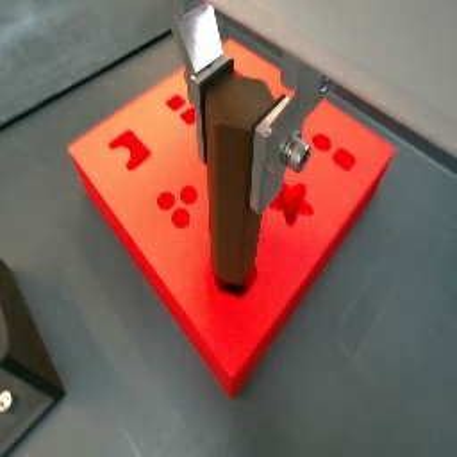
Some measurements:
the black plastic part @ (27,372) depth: 17.6 centimetres.
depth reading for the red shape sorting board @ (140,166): 25.8 centimetres.
